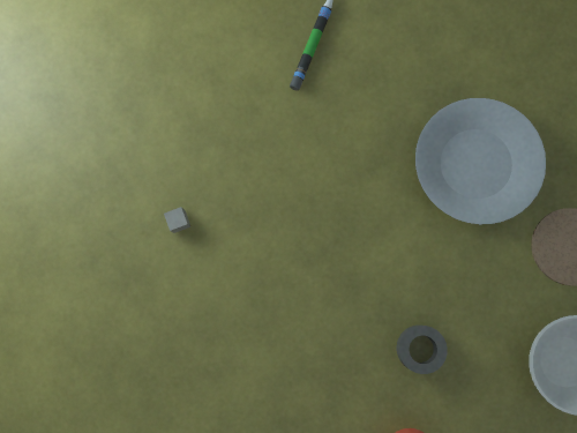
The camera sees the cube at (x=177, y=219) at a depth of 0.674 metres.
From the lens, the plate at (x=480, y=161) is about 0.694 metres away.
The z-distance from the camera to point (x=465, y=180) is 0.691 metres.
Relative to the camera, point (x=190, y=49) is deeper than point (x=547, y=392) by 0.097 metres.
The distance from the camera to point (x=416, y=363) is 0.643 metres.
